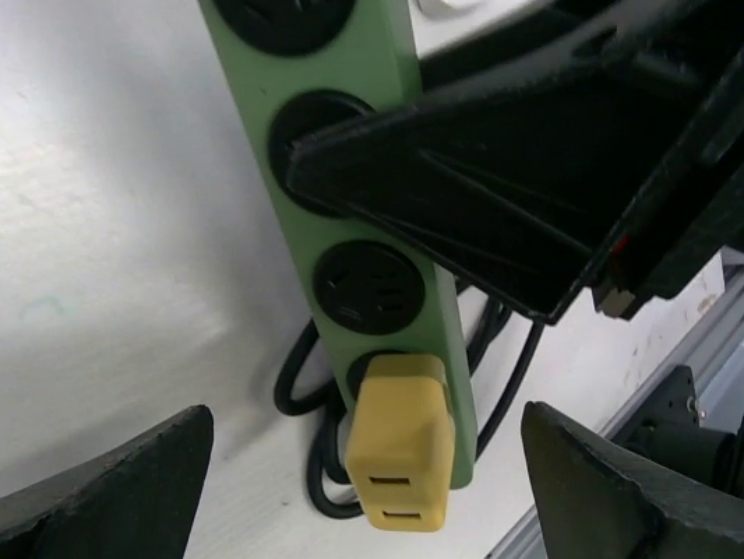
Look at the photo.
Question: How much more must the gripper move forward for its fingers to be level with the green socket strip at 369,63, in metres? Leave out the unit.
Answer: 0.054

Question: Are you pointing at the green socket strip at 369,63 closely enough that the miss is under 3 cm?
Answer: no

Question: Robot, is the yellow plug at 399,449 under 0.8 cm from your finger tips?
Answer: no

